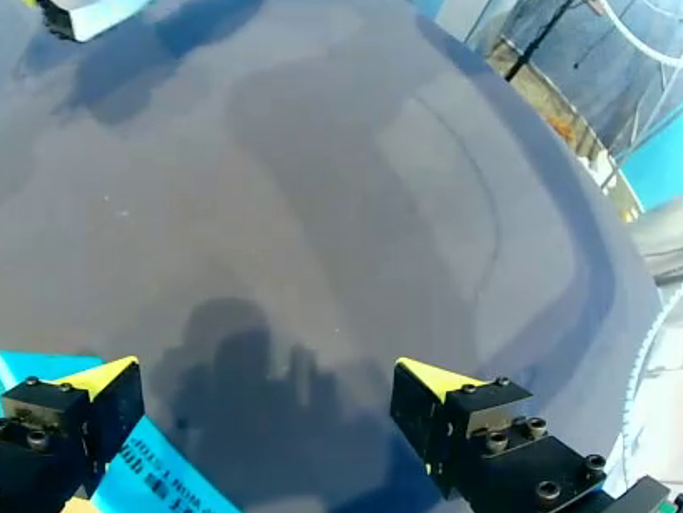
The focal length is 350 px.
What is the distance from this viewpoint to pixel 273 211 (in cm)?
32.0

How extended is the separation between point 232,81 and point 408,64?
23.7 cm

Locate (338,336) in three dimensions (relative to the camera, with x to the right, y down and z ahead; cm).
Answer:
(-0.2, 7.0, 30.5)

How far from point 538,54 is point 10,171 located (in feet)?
8.11

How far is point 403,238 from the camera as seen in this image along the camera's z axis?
34.6 cm

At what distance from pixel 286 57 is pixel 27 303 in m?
0.40

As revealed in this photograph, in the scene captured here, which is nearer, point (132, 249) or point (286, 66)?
point (132, 249)

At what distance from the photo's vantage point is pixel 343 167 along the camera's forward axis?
0.35 meters

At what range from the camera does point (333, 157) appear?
35.1 centimetres

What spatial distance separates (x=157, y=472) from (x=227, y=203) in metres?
0.24

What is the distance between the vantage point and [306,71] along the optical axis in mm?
378

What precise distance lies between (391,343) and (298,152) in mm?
205

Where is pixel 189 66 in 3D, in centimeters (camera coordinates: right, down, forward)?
(-17.1, -22.5, 34.3)

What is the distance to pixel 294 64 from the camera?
37.7 cm

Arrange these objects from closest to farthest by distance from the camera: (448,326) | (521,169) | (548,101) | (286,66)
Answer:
1. (448,326)
2. (286,66)
3. (521,169)
4. (548,101)

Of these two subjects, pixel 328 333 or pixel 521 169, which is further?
pixel 521 169

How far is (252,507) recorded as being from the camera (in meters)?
0.24

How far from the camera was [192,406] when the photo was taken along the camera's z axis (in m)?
0.26

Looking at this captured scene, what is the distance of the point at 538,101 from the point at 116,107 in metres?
2.12

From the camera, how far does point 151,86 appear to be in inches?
12.77

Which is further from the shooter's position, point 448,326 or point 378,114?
point 378,114

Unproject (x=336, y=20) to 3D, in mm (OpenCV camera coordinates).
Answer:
(8, -329, 420)

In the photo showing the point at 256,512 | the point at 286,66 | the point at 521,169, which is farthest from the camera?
the point at 521,169
